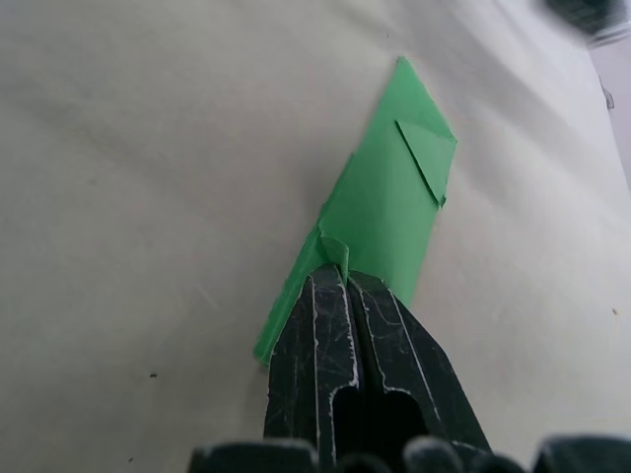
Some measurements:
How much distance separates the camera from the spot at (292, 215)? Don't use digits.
Ten centimetres.
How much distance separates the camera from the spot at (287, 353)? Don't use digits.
Seven centimetres.
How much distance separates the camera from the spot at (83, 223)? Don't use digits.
Seven centimetres.
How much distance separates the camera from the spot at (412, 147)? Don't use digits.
Fourteen centimetres.
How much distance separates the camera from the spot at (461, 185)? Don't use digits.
Sixteen centimetres.
